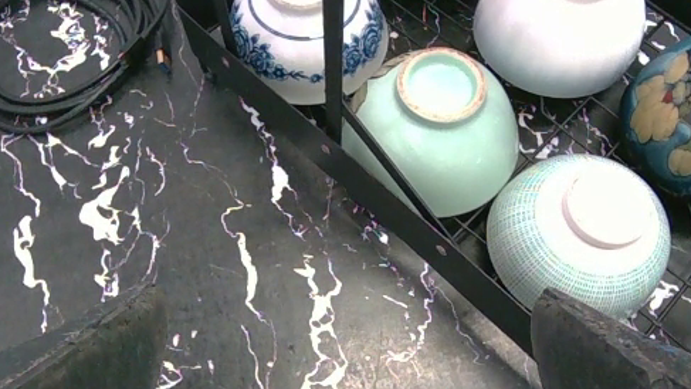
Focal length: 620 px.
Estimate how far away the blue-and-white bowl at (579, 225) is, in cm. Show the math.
True size: about 10.4 cm
Edges: (489, 222), (670, 245)
Apparent size = sqrt((670 - 489)^2 + (245 - 222)^2) = 182 px
Distance from the camera = focal length * true size / apparent size = 620 * 10.4 / 182 = 35.4 cm
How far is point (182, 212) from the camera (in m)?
0.425
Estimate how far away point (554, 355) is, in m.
0.135
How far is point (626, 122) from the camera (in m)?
0.414
